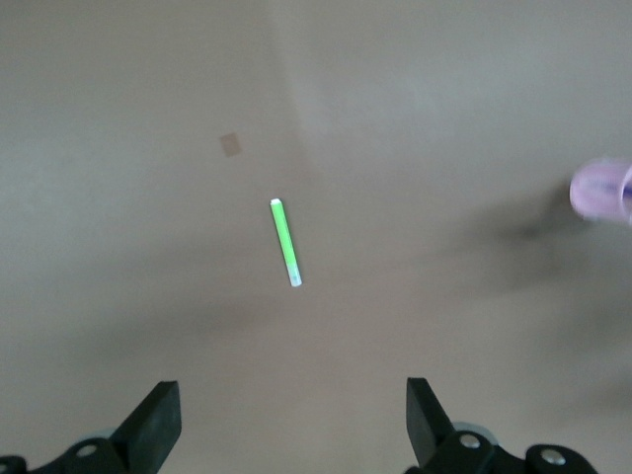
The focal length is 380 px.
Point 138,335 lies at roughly 58 cm from the camera.
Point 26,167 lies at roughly 53 cm from the camera.
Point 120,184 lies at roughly 54 cm from the camera.
